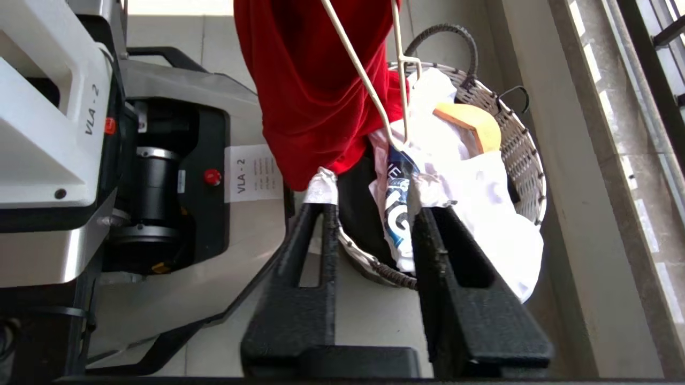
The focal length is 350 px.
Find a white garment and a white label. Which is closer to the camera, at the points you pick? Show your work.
White garment: at (460, 177), depth ≈ 51.7 cm
White label: at (253, 172), depth ≈ 59.6 cm
Compare the depths: 51.7 < 59.6
Closer: white garment
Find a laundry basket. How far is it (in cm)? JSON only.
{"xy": [526, 182], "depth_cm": 56.5}
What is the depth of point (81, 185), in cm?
35.6
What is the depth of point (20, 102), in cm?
26.6
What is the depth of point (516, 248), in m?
0.477
